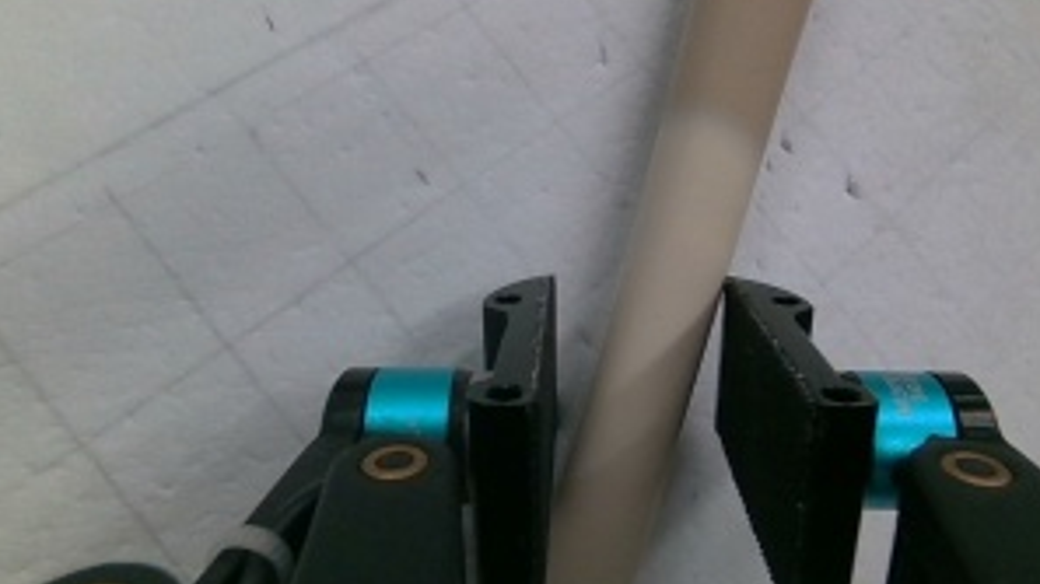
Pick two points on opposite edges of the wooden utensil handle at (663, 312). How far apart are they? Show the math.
Physical span ≈ 1.2 cm
Opposite edges: (616, 298), (710, 326)
Span in pixels = sqrt((710 - 616)^2 + (326 - 298)^2) = 98 px
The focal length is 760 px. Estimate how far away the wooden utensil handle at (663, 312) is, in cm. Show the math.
Distance = focal length * physical span / span in pixels = 760 * 1.2 / 98 = 9.3 cm
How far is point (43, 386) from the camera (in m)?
0.09
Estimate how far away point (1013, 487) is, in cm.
6.6
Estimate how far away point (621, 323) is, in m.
0.10
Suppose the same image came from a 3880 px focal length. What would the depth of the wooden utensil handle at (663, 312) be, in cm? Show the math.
Distance = focal length * physical span / span in pixels = 3880 * 1.2 / 98 = 47.5 cm
